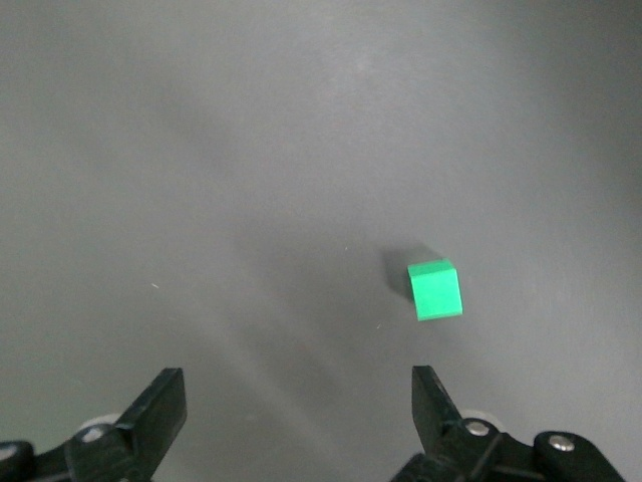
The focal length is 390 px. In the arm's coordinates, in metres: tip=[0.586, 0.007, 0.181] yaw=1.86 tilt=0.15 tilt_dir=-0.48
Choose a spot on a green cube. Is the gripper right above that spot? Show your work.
Green cube: pixel (435, 290)
Going straight down, the gripper lands at: (333, 277)
Gap right in the image ≈ 0.083 m
Gap up in the image ≈ -0.001 m
Image right, in the arm's axes = (cos(yaw), sin(yaw)) = (cos(1.86), sin(1.86)) = (-0.285, 0.958)
Image up, in the arm's axes = (-sin(yaw), cos(yaw)) = (-0.958, -0.285)
Move = gap right × image right + gap up × image up = 0.083 × (-0.285, 0.958) + (-0.001) × (-0.958, -0.285) = (-0.023, 0.080) m
Target = tip + move = (0.586, 0.007) + (-0.023, 0.080) = (0.563, 0.087) m
Distance to move = √((-0.023)² + 0.080²) = 0.083 m
Lined up (within 0.02 m)? 0.083 ≥ 0.02, so no
